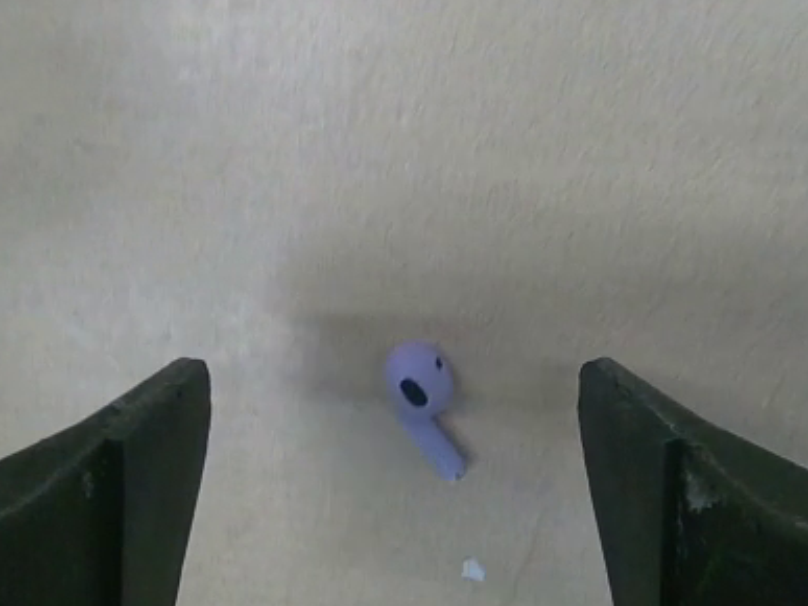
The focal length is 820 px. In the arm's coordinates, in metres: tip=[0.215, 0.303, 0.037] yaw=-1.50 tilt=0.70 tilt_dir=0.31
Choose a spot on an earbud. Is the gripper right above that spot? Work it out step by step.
Earbud: at (420, 383)
Where the gripper would land: (415, 345)
Error right in the image ≈ 0.001 m
Error up in the image ≈ -0.008 m
Image right, in the arm's axes = (cos(yaw), sin(yaw)) = (cos(-1.50), sin(-1.50)) = (0.071, -0.997)
Image up, in the arm's axes = (-sin(yaw), cos(yaw)) = (0.997, 0.071)
Move = error right · image right + error up · image up = 0.001 · (0.071, -0.997) + (-0.008) · (0.997, 0.071) = (-0.008, -0.002) m
Goal = tip + move = (0.215, 0.303) + (-0.008, -0.002) = (0.207, 0.301) m
Length of the move = √((-0.008)² + (-0.002)²) = 0.008 m
Lined up (within 0.02 m)? 0.008 < 0.02, so yes
